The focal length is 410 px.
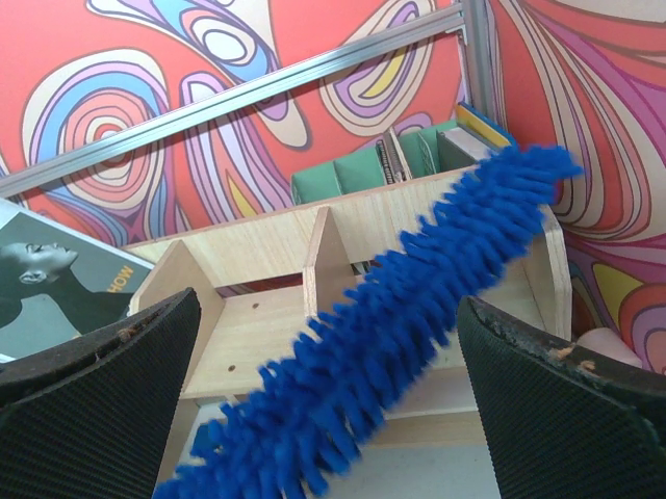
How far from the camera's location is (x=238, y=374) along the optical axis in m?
0.439

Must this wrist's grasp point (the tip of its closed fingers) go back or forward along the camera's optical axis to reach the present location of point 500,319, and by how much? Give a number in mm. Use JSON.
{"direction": "back", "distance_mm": 33}

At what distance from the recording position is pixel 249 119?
0.711 m

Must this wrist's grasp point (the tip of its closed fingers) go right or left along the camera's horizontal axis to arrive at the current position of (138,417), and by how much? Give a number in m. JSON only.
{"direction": "left", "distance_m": 0.048}

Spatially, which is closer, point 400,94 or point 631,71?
point 631,71

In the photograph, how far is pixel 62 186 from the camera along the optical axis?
29.04 inches

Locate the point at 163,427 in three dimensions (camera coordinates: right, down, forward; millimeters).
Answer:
(-49, 51, 119)

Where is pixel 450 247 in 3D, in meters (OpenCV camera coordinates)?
(0.079, -0.004, 0.275)

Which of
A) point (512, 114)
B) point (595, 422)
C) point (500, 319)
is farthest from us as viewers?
point (512, 114)

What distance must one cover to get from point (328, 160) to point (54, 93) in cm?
46.1

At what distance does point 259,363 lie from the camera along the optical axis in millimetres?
442

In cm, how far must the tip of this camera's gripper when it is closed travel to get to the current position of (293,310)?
34.9

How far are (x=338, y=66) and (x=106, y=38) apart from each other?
35.6cm

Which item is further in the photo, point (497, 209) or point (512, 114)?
point (512, 114)

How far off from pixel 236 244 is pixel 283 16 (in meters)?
0.383

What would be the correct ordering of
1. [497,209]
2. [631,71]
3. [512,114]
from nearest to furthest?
[497,209] → [631,71] → [512,114]

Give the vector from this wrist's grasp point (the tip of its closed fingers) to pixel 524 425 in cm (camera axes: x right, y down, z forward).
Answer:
(4.8, 2.4, -5.1)

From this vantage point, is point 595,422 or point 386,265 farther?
point 386,265

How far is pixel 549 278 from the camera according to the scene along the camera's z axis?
12.09 inches

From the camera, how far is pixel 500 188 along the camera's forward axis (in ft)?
0.981

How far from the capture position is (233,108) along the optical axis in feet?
2.167

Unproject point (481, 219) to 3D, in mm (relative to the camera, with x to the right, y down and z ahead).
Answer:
(104, -24, 285)

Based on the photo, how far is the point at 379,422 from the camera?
0.738ft

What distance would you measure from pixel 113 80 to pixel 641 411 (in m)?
0.776

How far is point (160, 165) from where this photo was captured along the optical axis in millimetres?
742

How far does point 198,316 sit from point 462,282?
173 mm

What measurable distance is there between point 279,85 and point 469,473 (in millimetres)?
617
